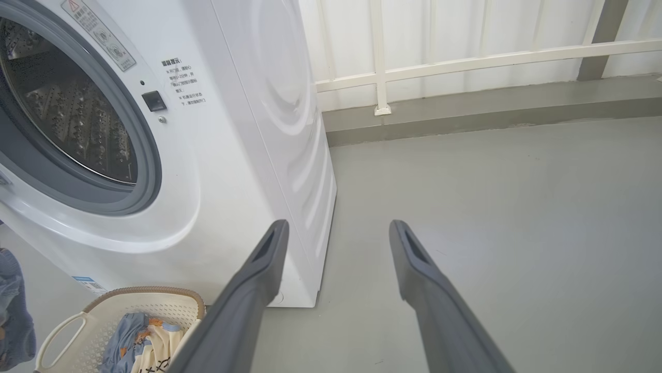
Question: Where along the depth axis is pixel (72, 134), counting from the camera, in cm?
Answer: 45.5cm

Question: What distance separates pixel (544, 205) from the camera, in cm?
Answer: 61.7cm

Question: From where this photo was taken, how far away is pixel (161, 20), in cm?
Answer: 22.5cm

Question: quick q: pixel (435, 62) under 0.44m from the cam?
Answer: No

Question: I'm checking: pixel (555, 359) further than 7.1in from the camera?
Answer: Yes

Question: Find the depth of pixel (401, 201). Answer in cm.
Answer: 73.7cm

